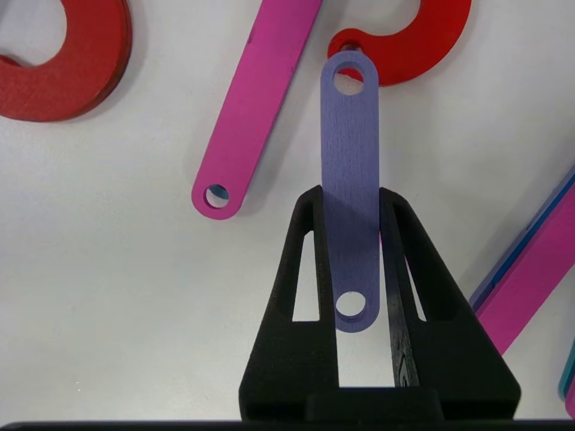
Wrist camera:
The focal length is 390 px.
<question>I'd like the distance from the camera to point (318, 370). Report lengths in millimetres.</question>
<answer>69 mm</answer>
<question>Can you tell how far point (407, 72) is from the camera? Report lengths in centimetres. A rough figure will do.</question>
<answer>14 cm</answer>
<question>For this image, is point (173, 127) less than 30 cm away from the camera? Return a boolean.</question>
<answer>true</answer>
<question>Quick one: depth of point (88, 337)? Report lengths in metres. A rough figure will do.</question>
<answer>0.18 m</answer>
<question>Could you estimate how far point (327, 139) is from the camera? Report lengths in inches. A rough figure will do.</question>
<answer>5 in</answer>
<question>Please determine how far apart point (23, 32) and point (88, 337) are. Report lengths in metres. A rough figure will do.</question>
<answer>0.13 m</answer>
